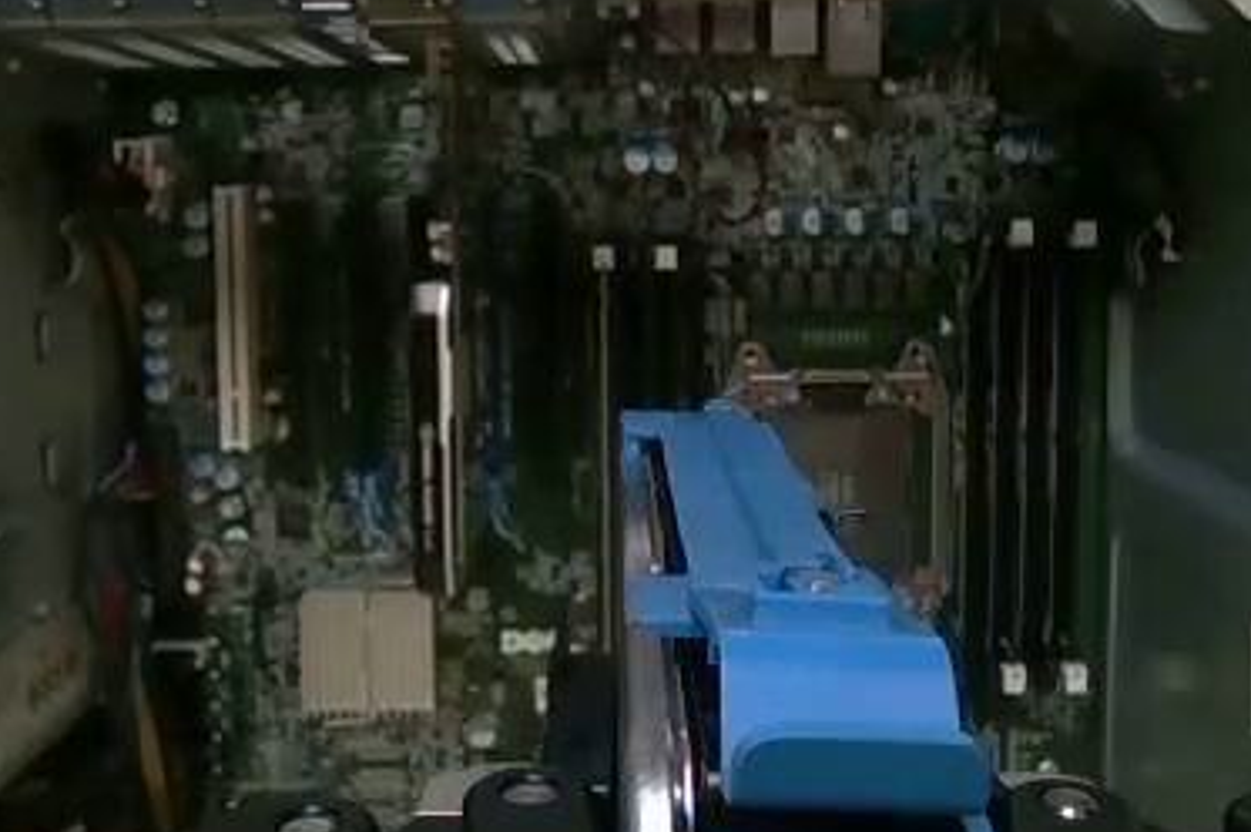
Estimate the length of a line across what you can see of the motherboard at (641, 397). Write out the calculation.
Physical size ≈ 32.0 cm
Opposite edges: (151, 435), (1100, 362)
Size in pixels = √((1100 − 151)² + (435 − 362)²) = 952 px
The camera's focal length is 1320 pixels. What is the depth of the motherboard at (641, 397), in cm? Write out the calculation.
Distance from the camera = focal length × physical size / size in pixels = 1320 × 32.0 / 952 = 44.4 cm
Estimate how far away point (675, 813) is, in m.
0.106
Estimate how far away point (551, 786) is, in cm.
10.1
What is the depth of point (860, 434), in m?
0.443
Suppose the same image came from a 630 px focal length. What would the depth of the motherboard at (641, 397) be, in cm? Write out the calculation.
Distance from the camera = focal length × physical size / size in pixels = 630 × 32.0 / 952 = 21.2 cm
